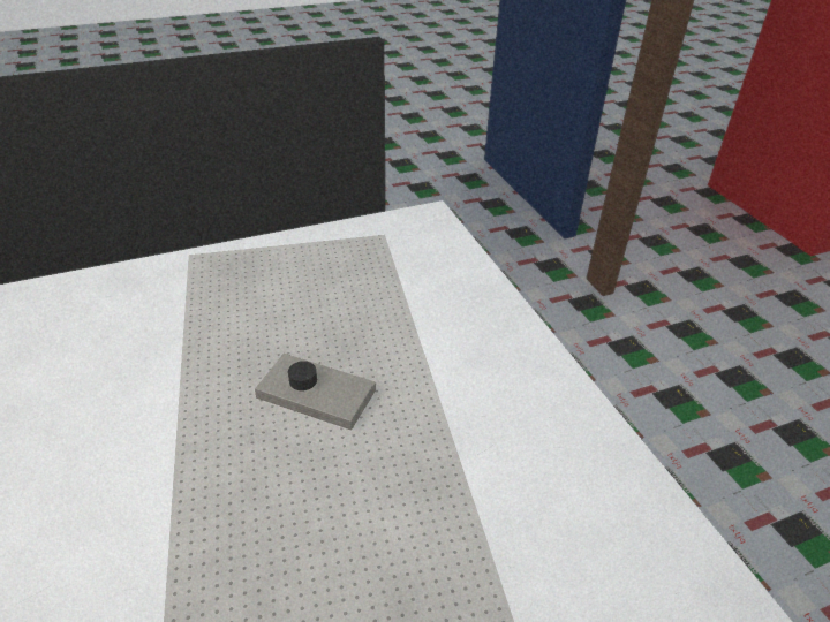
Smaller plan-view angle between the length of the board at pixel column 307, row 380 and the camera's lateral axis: 22°
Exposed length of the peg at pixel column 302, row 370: 0.012 m
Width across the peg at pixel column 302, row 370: 0.024 m
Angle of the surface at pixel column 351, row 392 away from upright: 90°
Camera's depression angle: 40°
